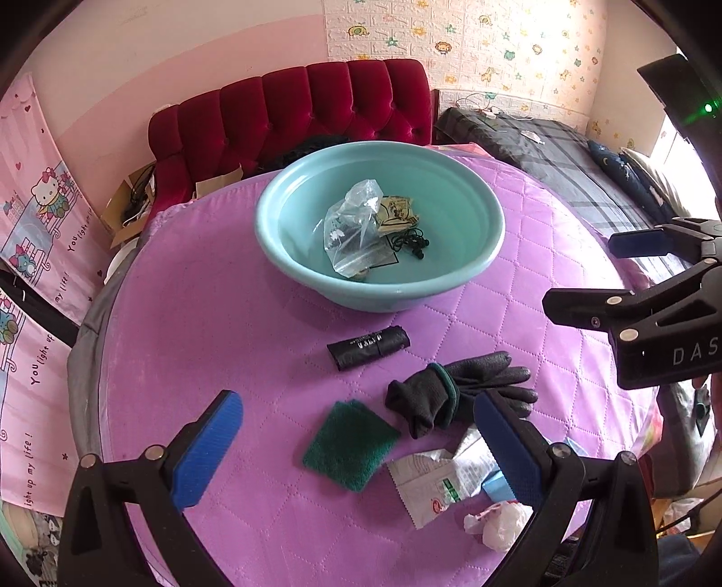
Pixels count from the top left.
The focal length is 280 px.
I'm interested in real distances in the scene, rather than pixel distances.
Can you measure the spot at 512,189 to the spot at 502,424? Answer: 48.5 centimeters.
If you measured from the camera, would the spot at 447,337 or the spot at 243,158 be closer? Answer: The spot at 447,337.
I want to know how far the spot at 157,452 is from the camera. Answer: 6.3 centimeters.
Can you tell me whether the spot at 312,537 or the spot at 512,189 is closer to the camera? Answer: The spot at 312,537.
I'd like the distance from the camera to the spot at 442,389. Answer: 22.0 centimeters.
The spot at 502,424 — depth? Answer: 8.3 centimeters.
